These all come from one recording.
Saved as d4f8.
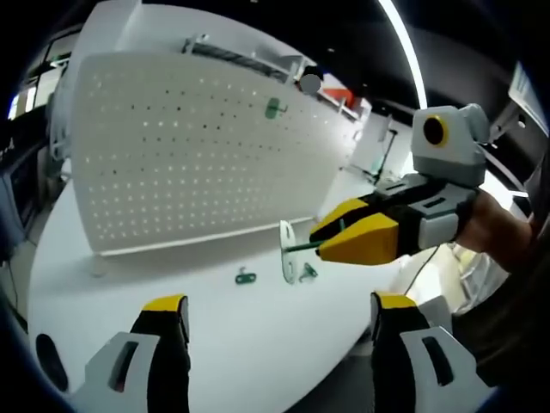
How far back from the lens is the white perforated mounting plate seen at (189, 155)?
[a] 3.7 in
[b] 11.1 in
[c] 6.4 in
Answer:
b
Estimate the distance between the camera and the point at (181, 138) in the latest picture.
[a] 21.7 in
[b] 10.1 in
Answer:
b
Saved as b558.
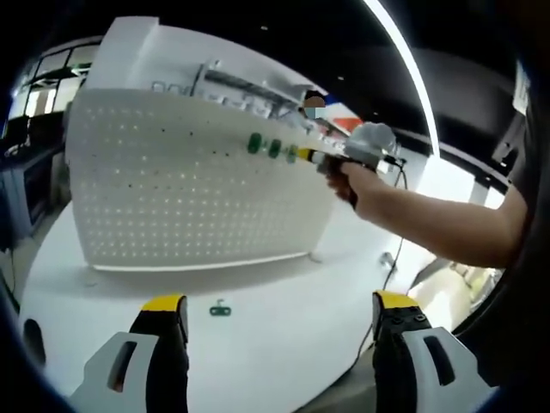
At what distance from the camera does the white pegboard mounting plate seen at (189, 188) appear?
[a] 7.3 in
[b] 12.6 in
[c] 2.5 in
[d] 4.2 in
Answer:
b
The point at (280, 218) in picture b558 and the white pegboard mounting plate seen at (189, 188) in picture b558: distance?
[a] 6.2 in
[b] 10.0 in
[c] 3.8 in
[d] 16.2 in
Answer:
b
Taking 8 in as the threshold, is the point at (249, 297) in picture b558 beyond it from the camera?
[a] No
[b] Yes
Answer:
b
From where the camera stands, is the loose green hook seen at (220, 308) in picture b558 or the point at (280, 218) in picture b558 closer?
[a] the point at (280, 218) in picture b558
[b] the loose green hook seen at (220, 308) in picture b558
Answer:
b
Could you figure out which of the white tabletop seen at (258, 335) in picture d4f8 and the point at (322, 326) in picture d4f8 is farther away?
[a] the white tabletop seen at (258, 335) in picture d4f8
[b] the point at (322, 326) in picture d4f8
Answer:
b
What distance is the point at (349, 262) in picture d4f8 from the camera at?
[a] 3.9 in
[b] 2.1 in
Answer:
a
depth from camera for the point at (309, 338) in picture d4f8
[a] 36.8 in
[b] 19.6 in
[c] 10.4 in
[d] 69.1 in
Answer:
c
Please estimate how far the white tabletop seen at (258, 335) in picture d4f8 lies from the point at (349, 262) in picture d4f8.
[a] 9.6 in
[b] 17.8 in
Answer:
a
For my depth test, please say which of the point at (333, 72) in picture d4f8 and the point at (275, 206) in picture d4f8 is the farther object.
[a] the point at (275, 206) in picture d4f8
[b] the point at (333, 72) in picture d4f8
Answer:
b
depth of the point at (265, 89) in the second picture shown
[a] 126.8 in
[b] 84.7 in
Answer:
b
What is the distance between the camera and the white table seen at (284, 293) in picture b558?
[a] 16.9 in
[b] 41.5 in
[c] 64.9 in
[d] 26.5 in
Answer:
a
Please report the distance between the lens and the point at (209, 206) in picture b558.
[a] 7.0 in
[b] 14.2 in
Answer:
b
